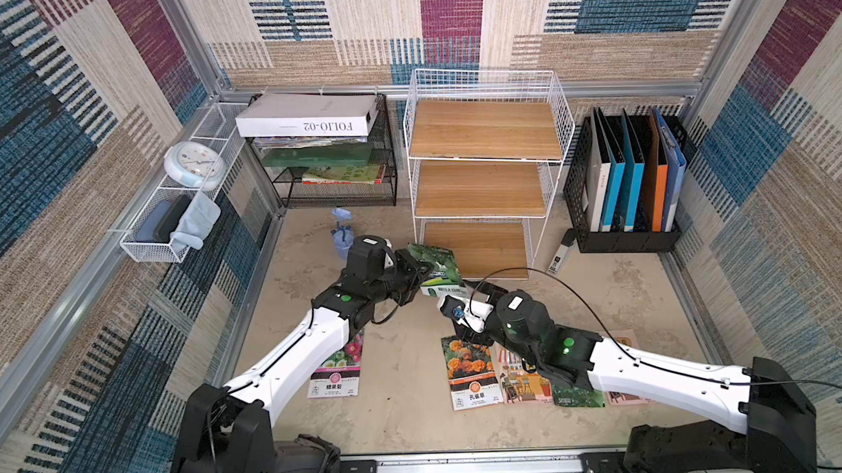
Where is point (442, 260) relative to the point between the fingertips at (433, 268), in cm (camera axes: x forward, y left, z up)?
2.6, -1.9, 1.6
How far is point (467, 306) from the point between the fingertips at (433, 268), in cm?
21.9
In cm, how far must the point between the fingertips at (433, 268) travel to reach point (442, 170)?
27.5
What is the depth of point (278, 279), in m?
1.06
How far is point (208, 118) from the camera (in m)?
0.89
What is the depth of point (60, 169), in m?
0.57
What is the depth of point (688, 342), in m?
0.94
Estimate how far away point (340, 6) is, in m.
0.81
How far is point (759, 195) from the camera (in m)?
0.82
